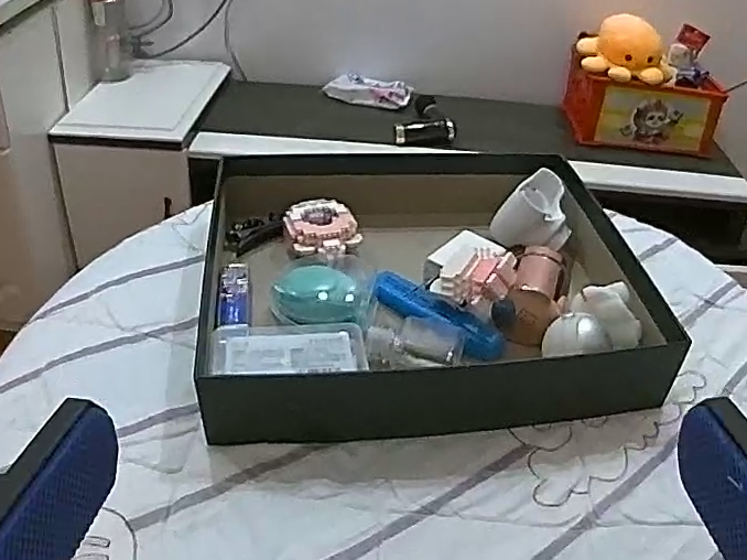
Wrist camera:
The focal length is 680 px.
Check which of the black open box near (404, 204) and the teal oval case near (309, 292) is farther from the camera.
black open box
